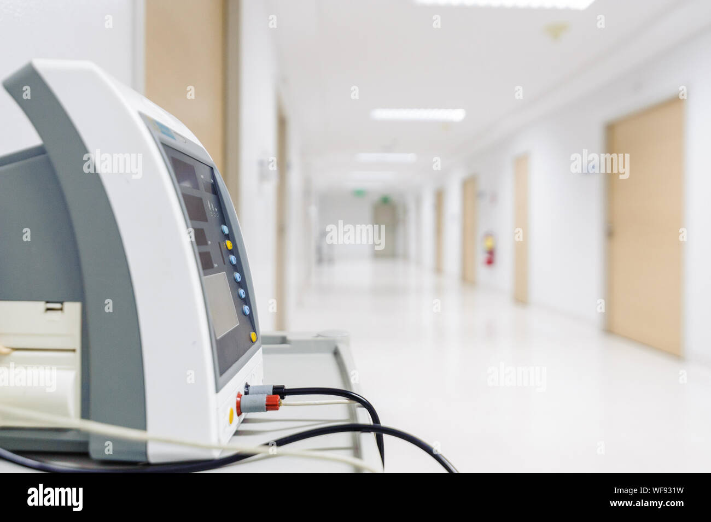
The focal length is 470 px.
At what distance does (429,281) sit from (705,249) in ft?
21.3

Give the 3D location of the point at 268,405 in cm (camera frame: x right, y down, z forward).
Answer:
(-11, 19, 60)

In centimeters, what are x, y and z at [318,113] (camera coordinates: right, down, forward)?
(-54, -212, 668)

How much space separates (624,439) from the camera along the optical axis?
2.08 metres

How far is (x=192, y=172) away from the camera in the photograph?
2.02 ft

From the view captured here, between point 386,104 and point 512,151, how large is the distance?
245 cm

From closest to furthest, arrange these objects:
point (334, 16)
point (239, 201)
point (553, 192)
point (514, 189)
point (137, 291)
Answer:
point (137, 291), point (239, 201), point (334, 16), point (553, 192), point (514, 189)

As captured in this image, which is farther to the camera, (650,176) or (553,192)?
(553,192)

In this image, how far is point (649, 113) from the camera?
4188 mm

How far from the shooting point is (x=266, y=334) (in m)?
1.07

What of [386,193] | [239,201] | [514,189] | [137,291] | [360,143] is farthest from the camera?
[386,193]

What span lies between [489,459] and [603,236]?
3.86 metres

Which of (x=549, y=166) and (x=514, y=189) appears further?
(x=514, y=189)

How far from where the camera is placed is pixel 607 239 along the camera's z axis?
491cm

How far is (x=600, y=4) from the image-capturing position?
3377mm

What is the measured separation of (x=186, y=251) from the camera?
49 centimetres

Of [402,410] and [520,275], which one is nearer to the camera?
[402,410]

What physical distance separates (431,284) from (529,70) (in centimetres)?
502

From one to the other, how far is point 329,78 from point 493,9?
2.13 m

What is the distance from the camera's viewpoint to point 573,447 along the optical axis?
2.00 m

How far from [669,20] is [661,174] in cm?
122

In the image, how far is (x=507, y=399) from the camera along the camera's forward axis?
2.61 m

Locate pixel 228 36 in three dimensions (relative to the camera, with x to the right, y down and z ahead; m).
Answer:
(-0.57, -1.01, 2.10)
